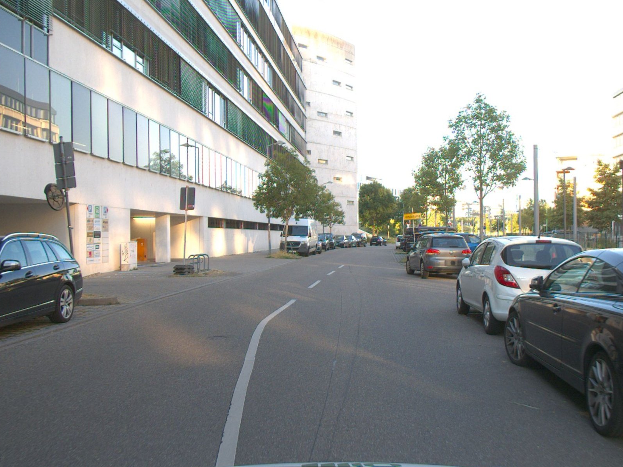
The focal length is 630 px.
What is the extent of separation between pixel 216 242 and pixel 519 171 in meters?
19.6

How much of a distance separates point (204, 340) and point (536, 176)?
1373 inches

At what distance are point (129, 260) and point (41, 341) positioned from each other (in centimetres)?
1518

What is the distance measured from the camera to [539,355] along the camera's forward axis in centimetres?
683

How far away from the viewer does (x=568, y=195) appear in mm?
75868

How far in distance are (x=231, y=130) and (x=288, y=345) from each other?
35093mm

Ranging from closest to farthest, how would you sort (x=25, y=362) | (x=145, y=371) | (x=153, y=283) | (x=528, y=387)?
(x=528, y=387)
(x=145, y=371)
(x=25, y=362)
(x=153, y=283)

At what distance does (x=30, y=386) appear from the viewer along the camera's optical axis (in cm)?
649

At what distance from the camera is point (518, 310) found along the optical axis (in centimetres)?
772

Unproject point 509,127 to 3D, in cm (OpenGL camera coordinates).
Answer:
(841, 426, -2652)

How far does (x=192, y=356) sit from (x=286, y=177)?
3178 centimetres

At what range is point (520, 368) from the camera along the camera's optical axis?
7.42m

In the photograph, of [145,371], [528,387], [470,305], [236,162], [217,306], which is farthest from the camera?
[236,162]

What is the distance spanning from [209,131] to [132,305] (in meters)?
24.8

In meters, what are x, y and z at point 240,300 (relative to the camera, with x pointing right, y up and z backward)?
(-1.66, -1.49, -14.73)

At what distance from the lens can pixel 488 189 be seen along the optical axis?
2656cm

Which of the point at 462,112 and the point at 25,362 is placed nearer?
the point at 25,362

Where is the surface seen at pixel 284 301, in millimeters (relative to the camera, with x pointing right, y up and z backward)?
(-616, -1480, -14295)

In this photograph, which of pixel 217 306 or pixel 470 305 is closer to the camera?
pixel 470 305

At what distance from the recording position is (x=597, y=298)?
215 inches

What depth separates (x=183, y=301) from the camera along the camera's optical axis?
14.5m

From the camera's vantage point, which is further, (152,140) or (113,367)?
(152,140)

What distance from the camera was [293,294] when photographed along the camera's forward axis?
16.2 meters
